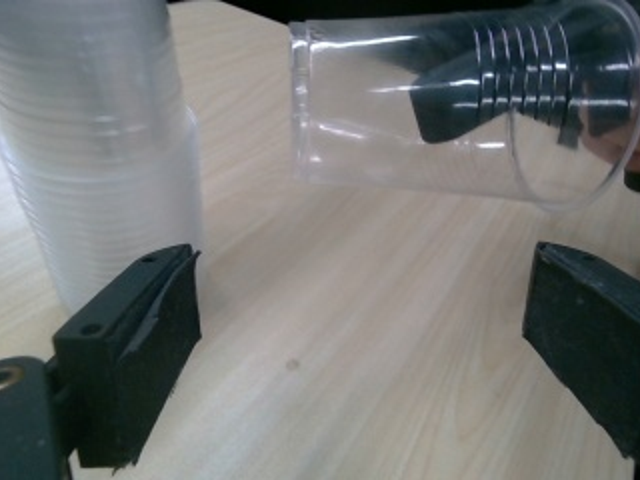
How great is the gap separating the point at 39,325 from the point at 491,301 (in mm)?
243

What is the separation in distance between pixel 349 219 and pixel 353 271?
0.161 feet

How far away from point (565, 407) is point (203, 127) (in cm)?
31.4

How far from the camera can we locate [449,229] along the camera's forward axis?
1.004 feet

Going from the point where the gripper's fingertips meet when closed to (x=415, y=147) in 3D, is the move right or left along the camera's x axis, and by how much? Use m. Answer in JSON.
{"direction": "right", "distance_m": 0.021}

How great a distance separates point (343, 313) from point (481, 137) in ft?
0.427

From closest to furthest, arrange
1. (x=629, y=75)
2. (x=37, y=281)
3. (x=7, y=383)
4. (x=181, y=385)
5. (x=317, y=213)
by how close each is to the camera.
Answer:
(x=7, y=383) → (x=629, y=75) → (x=181, y=385) → (x=37, y=281) → (x=317, y=213)

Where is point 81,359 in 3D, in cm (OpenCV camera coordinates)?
(-3.5, 1.8, 6.4)

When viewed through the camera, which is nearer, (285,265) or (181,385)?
(181,385)

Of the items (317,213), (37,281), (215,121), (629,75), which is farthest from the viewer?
(215,121)

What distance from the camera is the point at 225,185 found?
305mm

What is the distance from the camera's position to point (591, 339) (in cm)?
7.7

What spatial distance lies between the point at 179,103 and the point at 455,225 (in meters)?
0.214

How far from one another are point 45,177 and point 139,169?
0.031 metres

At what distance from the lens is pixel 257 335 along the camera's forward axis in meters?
0.219

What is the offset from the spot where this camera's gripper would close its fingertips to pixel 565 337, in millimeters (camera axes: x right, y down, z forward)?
(38, 11, -29)

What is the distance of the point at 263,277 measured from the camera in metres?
0.248

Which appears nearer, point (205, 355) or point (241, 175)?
point (205, 355)

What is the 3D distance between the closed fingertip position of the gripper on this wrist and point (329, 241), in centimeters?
16.5

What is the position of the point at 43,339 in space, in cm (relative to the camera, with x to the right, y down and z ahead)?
(-12.9, 4.6, 20.0)

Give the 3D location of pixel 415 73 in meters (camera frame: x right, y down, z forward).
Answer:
(0.029, -0.051, 0.133)

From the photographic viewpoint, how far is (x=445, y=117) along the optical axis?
5.31 inches

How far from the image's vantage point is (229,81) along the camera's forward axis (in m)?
0.428

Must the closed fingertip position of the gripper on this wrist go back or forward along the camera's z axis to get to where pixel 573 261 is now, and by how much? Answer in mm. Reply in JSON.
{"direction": "back", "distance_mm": 28}

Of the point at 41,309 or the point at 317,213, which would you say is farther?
the point at 317,213

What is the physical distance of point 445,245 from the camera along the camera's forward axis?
29.2 centimetres

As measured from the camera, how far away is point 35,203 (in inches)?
6.28
